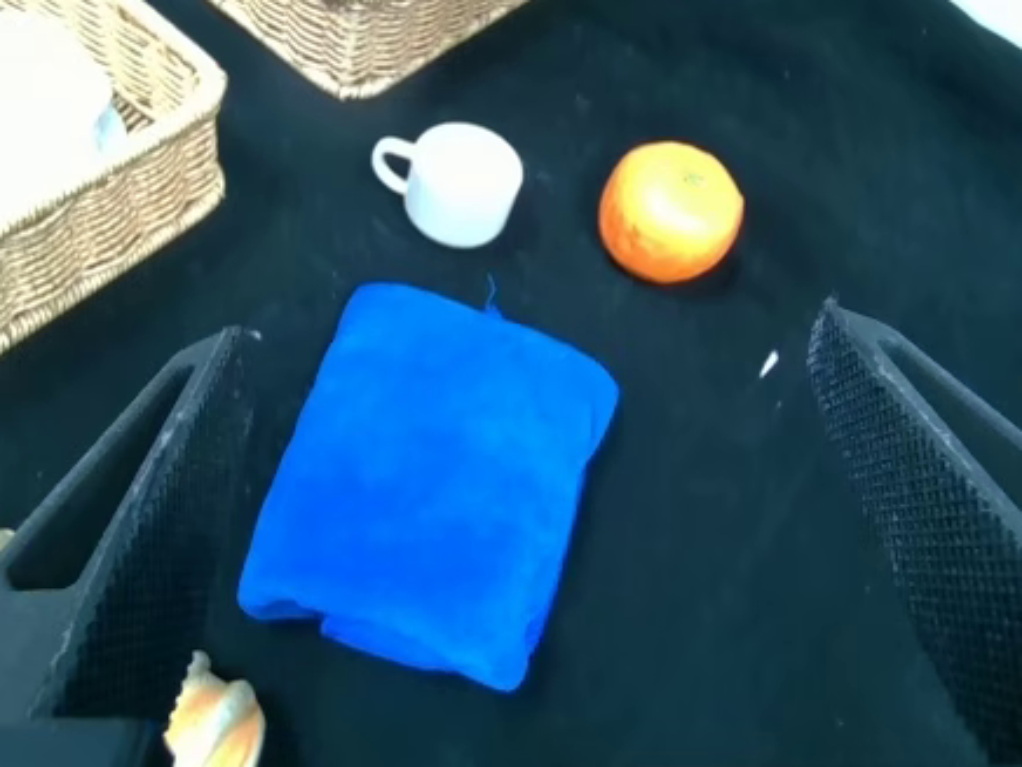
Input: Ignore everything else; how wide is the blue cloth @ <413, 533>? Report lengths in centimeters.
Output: 11.4 centimeters
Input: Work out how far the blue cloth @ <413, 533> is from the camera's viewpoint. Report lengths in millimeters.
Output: 271 millimeters
